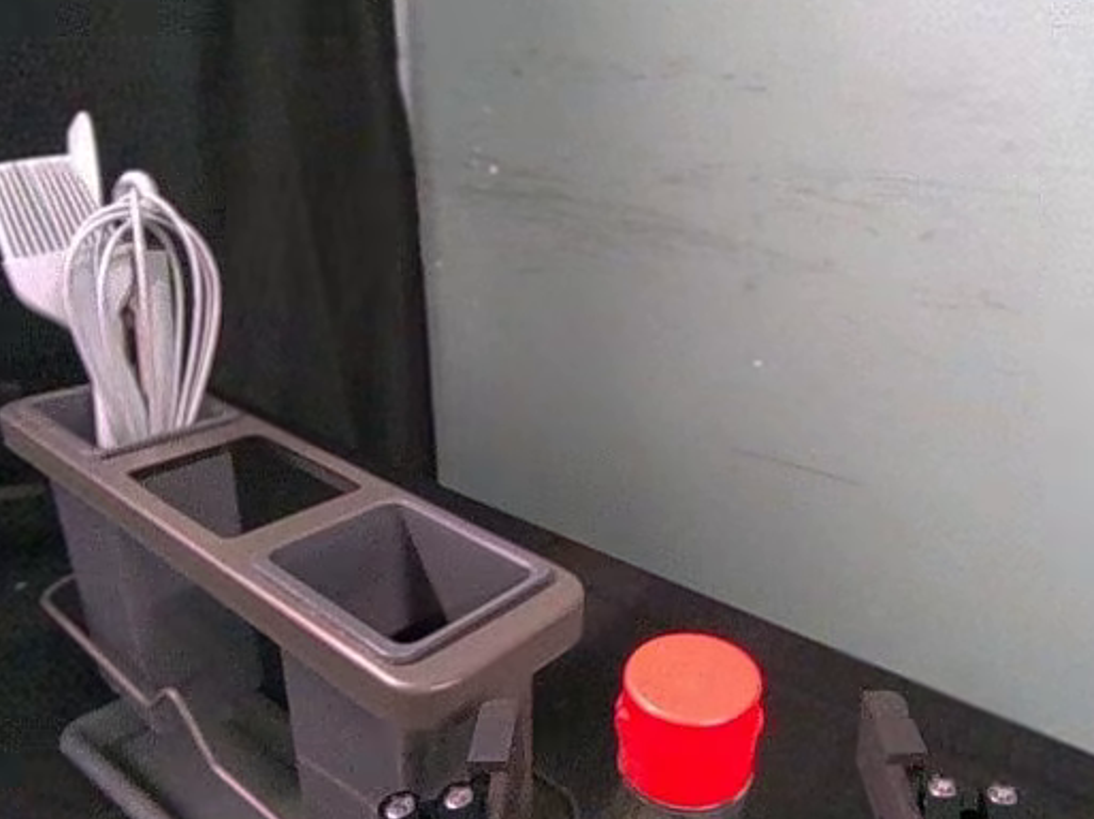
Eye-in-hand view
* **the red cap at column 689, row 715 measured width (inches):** 1.2
